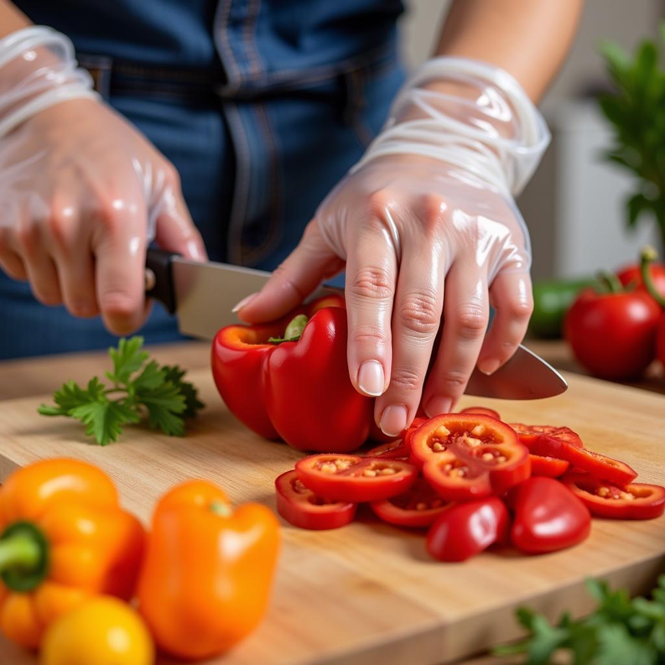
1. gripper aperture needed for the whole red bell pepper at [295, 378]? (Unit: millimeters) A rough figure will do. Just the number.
73
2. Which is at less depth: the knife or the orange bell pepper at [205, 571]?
orange bell pepper
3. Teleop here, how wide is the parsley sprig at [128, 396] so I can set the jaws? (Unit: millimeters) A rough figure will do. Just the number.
44
